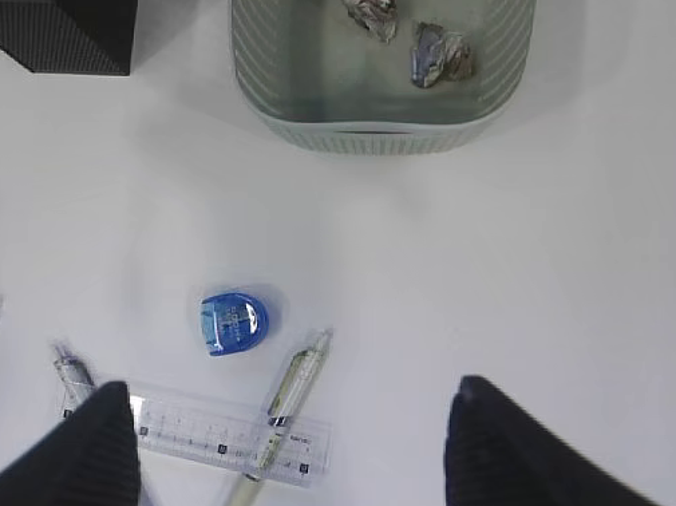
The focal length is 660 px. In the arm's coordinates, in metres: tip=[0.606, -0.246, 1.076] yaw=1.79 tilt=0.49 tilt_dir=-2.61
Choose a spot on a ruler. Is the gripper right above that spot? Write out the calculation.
Ruler: pixel (178, 425)
Going straight down, the gripper lands at: (351, 317)
Gap right in the image: about -0.108 m
Gap up in the image: about -0.067 m
Image right, in the arm's axes = (cos(yaw), sin(yaw)) = (cos(1.79), sin(1.79)) = (-0.217, 0.976)
Image up, in the arm's axes = (-sin(yaw), cos(yaw)) = (-0.976, -0.217)
Move = gap right * image right + gap up * image up = -0.108 * (-0.217, 0.976) + (-0.067) * (-0.976, -0.217) = (0.089, -0.091) m
Goal = tip + move = (0.606, -0.246) + (0.089, -0.091) = (0.695, -0.337) m
Length of the move = sqrt(0.089^2 + (-0.091)^2) = 0.127 m
Lined up (within 0.02 m)? 0.127 >= 0.02, so no
